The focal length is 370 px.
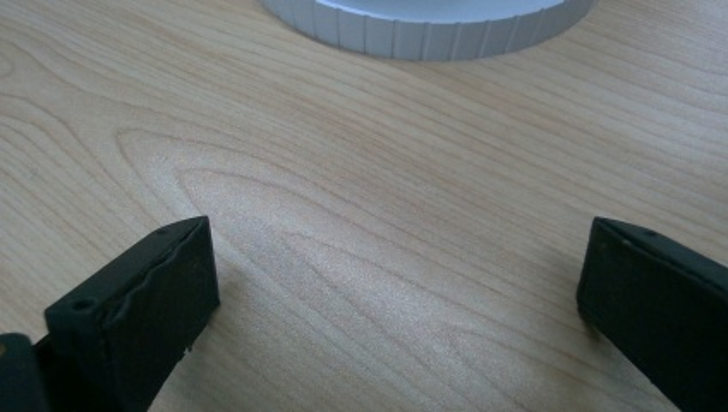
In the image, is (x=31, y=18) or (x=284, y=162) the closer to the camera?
(x=284, y=162)

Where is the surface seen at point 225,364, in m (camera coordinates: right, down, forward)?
(-0.033, 0.038, 0.088)

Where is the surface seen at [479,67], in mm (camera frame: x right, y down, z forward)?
(41, -49, 132)

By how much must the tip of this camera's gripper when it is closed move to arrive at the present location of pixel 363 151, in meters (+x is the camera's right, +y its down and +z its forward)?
(-0.009, -0.023, 0.003)

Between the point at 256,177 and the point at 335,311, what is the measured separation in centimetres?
4.7

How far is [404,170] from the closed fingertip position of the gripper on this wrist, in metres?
0.02

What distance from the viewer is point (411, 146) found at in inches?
4.59

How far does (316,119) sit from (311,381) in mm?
78

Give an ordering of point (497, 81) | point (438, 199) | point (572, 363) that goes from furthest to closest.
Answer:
point (497, 81)
point (438, 199)
point (572, 363)

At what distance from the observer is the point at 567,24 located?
0.450ft

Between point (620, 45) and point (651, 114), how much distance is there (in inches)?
1.28

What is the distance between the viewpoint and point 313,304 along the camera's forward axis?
9.5cm

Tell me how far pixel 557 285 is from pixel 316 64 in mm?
105

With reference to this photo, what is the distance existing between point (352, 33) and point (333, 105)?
0.092 ft

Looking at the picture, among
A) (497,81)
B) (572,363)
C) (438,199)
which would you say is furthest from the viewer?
(497,81)

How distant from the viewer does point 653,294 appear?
0.214 ft

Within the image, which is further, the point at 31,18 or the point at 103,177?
the point at 31,18

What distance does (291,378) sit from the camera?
0.286ft

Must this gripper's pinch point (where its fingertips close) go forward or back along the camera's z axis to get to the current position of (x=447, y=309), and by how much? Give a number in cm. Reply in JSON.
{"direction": "back", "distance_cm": 1.8}

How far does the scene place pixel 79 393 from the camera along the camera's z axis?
2.14 inches

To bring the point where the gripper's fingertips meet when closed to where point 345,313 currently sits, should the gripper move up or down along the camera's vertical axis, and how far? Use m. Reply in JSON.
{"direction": "down", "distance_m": 0.020}

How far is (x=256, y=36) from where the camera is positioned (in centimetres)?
14.0

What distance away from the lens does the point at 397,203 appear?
0.11 metres

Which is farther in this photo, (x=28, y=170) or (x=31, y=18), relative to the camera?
(x=31, y=18)

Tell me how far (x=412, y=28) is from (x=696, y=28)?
11.1cm

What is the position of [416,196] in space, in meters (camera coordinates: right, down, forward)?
(0.015, -0.003, 0.109)

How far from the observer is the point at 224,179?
0.366ft
